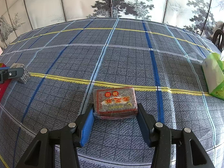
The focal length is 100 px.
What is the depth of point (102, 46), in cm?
21.8
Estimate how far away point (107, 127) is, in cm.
10.9
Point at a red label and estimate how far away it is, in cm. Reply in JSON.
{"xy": [114, 102], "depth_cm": 10.8}
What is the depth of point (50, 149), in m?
0.050
